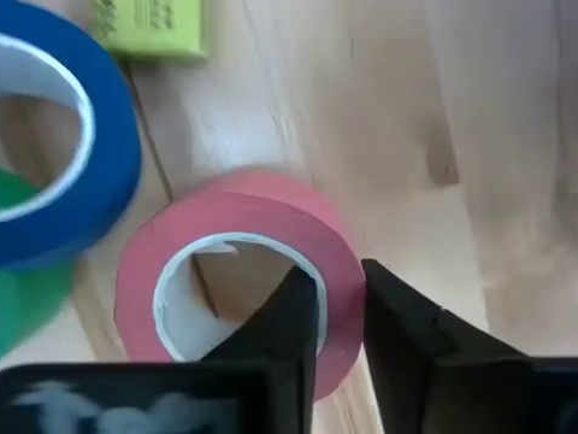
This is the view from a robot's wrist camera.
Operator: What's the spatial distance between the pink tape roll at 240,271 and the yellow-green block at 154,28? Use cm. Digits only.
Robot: 7.4
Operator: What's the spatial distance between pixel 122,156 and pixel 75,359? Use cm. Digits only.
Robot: 8.7
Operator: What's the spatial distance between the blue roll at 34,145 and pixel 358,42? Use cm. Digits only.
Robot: 10.4
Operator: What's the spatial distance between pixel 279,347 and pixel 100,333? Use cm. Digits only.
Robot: 10.1
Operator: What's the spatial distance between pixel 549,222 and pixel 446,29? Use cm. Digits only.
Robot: 6.8
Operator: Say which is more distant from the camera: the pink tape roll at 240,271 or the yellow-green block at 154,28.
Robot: pink tape roll
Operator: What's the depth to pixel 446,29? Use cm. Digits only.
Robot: 10.9
